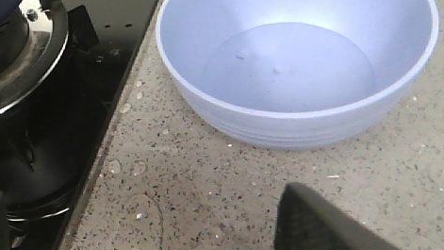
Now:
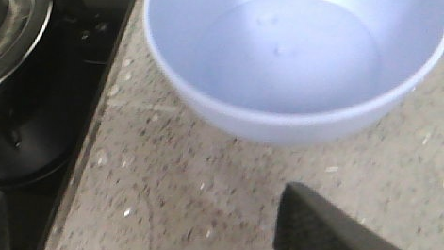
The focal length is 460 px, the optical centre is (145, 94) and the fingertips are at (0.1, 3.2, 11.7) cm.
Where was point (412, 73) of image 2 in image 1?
[405, 72]
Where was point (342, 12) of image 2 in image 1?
[338, 37]
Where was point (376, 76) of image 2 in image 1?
[371, 89]
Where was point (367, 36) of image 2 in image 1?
[362, 56]
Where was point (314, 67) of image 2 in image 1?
[313, 84]
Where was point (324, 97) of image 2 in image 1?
[322, 102]
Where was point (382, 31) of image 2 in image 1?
[374, 51]
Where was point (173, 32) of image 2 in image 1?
[183, 51]
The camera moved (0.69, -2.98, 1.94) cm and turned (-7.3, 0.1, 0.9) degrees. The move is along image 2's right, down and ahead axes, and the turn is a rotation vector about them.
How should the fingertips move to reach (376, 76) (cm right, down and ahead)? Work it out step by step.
Same point in image 1: (371, 89)
Lens distortion: small
With the camera's turn undone = (371, 89) rotated by (7.3, -0.1, -0.9) degrees = (372, 26)
Parallax in y = 26 - 76 = -50 px
Pixels from centre = 26 - 94 = -68 px
Depth = (focal length × move down - pixels from centre × move ahead) / parallax = (460 × (-2.98) - (-68) × 1.94) / (-50) = (-1370.8 - (-131.92)) / (-50) = -1238.88 / (-50) = 24.8 cm
Right of the camera ≈ 12.3 cm
Down from the camera ≈ -1.0 cm
From the fingertips = (right, down, depth) - fingertips = (12.3, -1.0, 24.8) - (0.1, 3.2, 11.7) = (12.2, -4.2, 13.1) cm
Between the fingers? no
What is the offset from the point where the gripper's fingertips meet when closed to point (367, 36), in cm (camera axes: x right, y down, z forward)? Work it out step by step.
Same point in image 1: (362, 56)
Lens distortion: small
With the camera's turn undone = (362, 56) rotated by (7.3, -0.1, -0.9) degrees = (364, -7)
Parallax in y = -7 - 36 = -43 px
Pixels from centre = -7 - 94 = -101 px
Depth = (focal length × move down - pixels from centre × move ahead) / parallax = (460 × (-2.98) - (-101) × 1.94) / (-43) = (-1370.8 - (-195.94)) / (-43) = -1174.86 / (-43) = 27.3 cm
Right of the camera ≈ 12.9 cm
Down from the camera ≈ -3.4 cm
From the fingertips = (right, down, depth) - fingertips = (12.9, -3.4, 27.3) - (0.1, 3.2, 11.7) = (12.8, -6.6, 15.6) cm
Between the fingers? no
